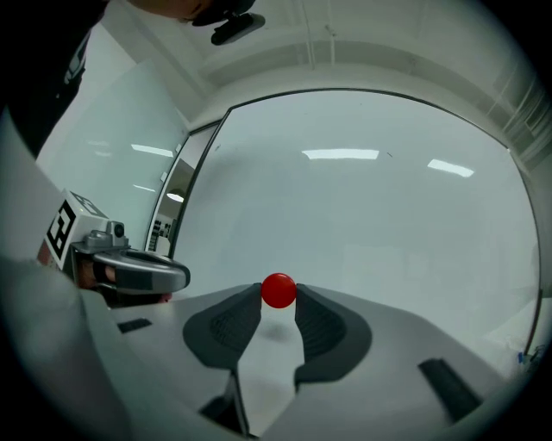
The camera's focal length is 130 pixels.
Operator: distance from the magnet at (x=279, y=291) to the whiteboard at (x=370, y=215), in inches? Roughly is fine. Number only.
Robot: 6
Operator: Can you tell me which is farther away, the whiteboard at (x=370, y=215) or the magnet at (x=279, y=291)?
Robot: whiteboard
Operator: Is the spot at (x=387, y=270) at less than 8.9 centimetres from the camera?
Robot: No
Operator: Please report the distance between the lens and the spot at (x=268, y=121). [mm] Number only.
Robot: 271
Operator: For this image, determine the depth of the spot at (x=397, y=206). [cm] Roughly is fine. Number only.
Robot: 15
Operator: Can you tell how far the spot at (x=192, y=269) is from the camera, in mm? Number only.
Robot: 220
